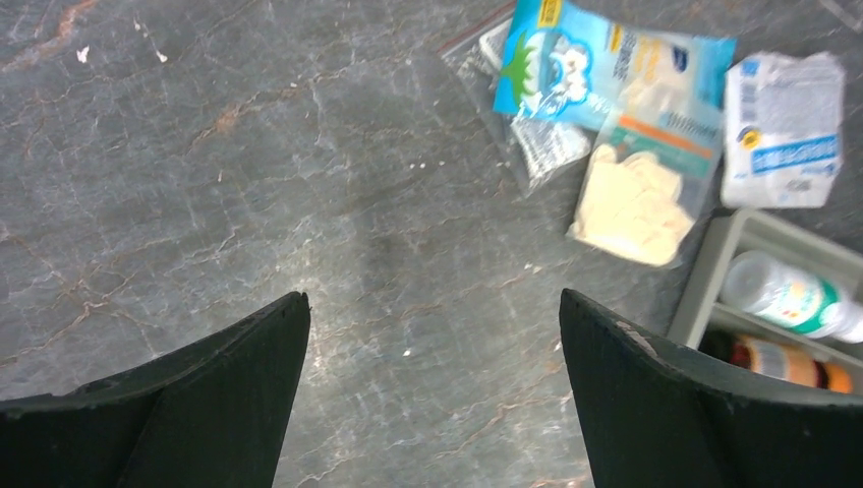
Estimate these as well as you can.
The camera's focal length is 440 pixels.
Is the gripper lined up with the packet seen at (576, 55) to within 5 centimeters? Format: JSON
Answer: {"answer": false}
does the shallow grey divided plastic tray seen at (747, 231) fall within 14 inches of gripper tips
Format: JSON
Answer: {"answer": true}
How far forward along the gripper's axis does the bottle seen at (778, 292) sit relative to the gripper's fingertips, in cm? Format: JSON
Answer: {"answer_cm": 8.0}
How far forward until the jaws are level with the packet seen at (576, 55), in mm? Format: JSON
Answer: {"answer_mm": 202}
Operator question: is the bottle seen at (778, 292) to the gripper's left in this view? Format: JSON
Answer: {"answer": false}
